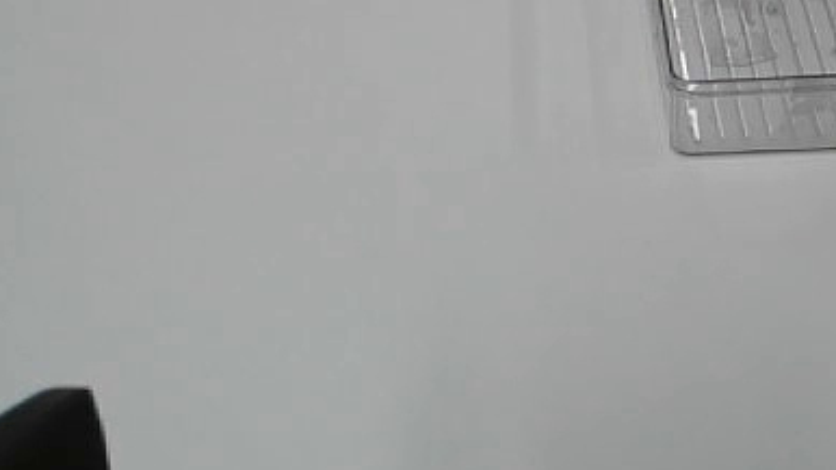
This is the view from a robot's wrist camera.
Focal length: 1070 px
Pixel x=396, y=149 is 0 mm above the table.
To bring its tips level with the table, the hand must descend 242 mm.
